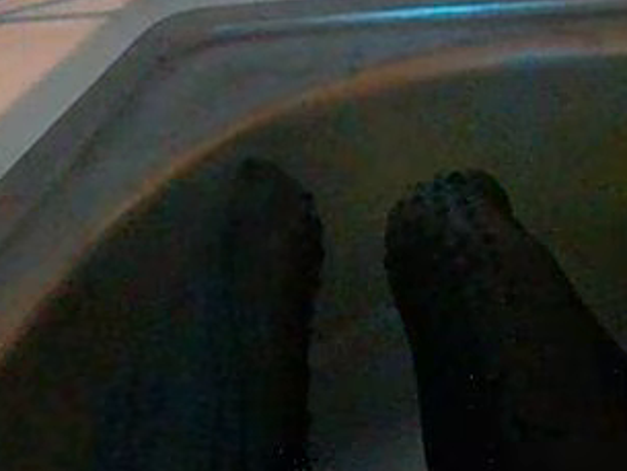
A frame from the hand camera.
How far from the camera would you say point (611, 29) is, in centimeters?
That's 23.4 cm.
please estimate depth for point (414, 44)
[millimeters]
It's about 248 mm away.
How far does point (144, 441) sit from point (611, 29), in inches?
~8.3 in
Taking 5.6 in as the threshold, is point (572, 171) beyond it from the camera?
yes
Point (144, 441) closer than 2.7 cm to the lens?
no
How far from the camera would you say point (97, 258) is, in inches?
7.9 in, roughly.
